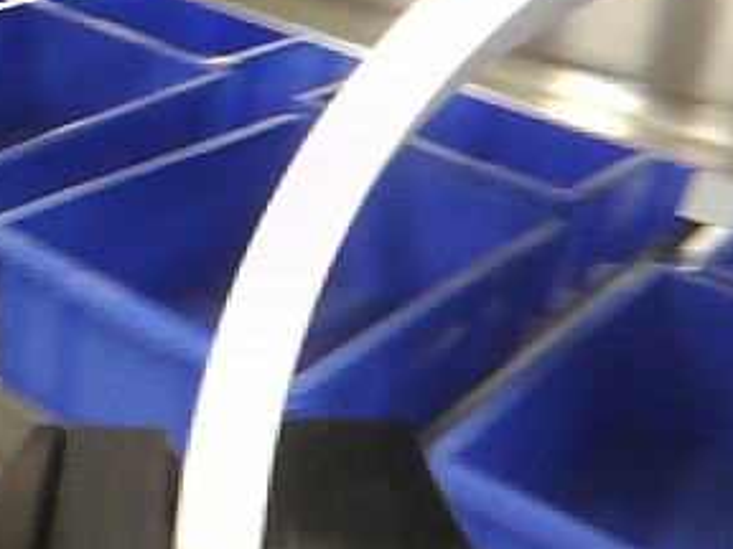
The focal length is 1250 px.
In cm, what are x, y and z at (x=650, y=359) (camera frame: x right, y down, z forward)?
(26.7, 7.8, 127.8)

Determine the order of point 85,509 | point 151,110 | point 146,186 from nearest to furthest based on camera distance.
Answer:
point 85,509
point 146,186
point 151,110

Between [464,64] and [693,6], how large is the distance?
0.529 metres

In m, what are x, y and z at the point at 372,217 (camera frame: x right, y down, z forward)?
(0.006, -0.063, 1.406)

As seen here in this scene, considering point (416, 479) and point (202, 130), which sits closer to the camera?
point (416, 479)

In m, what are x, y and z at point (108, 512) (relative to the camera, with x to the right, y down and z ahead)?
(-0.020, 0.018, 0.097)

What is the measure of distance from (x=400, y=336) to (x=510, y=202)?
1.093ft

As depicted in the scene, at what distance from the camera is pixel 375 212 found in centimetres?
140.3

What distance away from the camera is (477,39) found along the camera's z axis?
0.114 m

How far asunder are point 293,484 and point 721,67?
55.9 centimetres

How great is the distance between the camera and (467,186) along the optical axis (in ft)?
4.422

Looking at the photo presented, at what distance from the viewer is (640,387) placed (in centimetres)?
127.0

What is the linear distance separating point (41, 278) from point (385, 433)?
3.272ft

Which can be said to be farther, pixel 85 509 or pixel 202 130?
pixel 202 130

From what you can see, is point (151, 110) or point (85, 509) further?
point (151, 110)

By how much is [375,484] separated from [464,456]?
0.828 meters

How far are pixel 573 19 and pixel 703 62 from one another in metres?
0.078

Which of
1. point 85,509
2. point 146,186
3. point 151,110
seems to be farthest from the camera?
point 151,110

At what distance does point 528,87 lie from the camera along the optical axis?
25.02 inches

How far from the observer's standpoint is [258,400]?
104mm

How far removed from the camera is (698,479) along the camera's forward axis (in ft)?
4.106

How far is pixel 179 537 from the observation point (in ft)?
0.317

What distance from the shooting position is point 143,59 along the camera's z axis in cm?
154.4
